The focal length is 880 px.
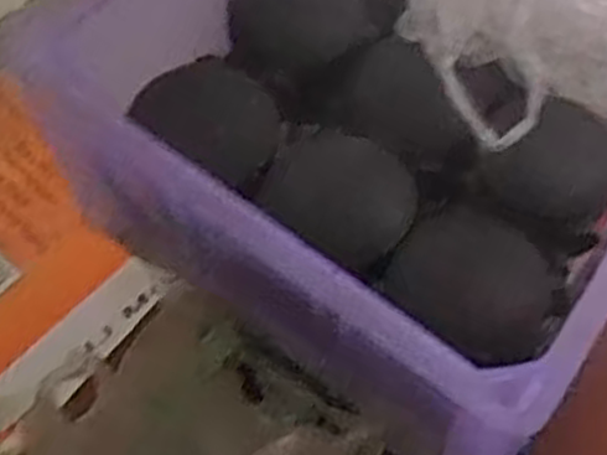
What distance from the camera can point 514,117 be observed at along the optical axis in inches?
20.13

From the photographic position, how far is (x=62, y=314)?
3.315 ft

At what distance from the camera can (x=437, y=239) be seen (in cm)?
50.0

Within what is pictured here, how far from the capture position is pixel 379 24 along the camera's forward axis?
56.5 cm

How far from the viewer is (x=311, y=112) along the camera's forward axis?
1.755 ft

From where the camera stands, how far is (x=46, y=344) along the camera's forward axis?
1.02 meters

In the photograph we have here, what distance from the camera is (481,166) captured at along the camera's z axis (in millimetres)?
501

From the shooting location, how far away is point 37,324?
1.00 m

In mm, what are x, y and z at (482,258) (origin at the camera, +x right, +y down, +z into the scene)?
(102, 17, 495)

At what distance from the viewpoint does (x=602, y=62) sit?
49.2 cm
